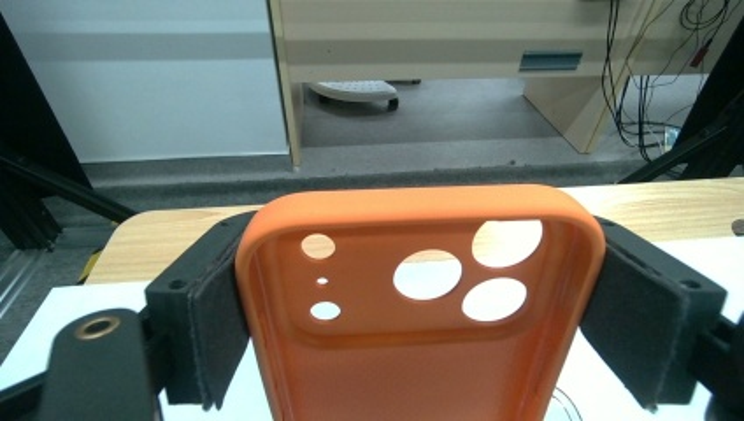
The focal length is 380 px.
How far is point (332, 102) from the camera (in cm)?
188.9
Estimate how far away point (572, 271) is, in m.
0.08
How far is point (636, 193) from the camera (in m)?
0.37
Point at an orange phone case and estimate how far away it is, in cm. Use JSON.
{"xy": [399, 358], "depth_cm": 9.1}
